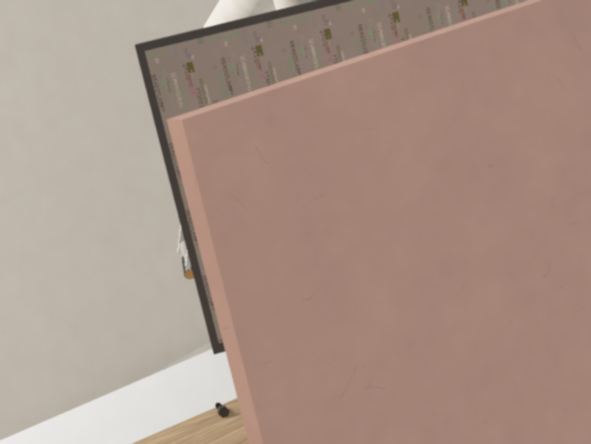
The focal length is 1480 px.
In camera coordinates, the spot at (234, 55) has a depth of one hundred fifty-eight centimetres.
In camera coordinates, the spot at (314, 36) has a depth of one hundred fifty-eight centimetres.
In camera coordinates, the spot at (241, 81) has a depth of one hundred fifty-nine centimetres.
In camera coordinates, the spot at (211, 338) has a depth of one hundred sixty-four centimetres.
In camera coordinates, the spot at (379, 165) has a depth of one hundred five centimetres.
In camera coordinates, the spot at (180, 348) has a depth of four hundred sixty-nine centimetres.
The direct distance between the spot at (293, 60) and the spot at (211, 338) works out to thirty-two centimetres.
